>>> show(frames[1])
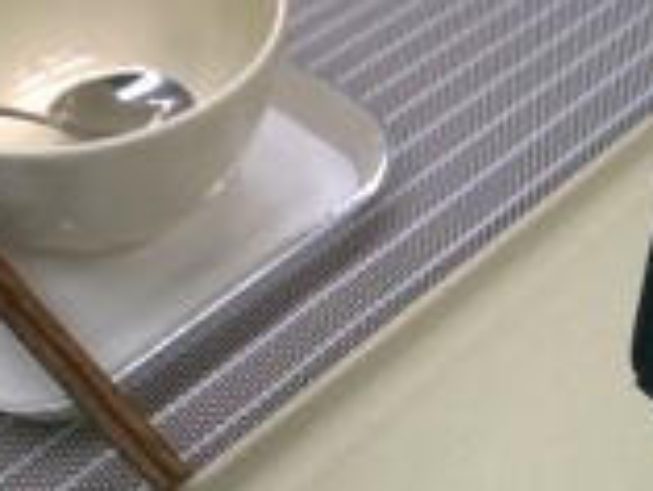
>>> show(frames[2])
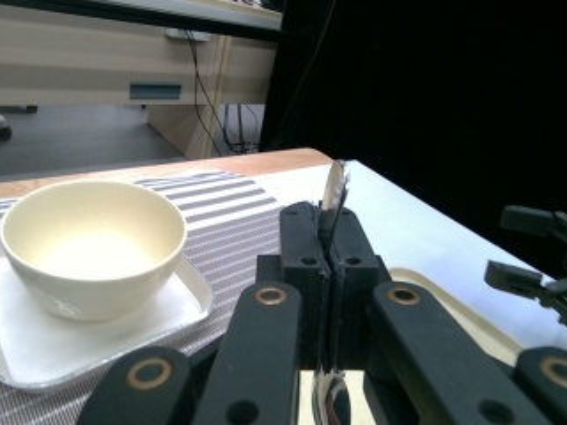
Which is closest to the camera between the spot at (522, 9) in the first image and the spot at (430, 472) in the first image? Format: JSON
{"value": "spot at (430, 472) in the first image"}

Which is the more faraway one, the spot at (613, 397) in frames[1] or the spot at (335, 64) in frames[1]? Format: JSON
{"value": "spot at (335, 64) in frames[1]"}

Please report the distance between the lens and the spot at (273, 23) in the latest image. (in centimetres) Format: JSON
{"value_cm": 137.1}

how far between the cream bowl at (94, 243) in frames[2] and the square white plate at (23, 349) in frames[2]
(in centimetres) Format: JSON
{"value_cm": 10.0}

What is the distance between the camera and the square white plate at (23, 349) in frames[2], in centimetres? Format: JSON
{"value_cm": 24.6}

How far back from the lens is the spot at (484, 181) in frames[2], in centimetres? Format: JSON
{"value_cm": 117.9}

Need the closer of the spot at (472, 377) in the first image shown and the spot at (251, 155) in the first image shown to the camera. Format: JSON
{"value": "spot at (472, 377) in the first image shown"}

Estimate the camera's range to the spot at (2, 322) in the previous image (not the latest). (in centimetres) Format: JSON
{"value_cm": 22.8}

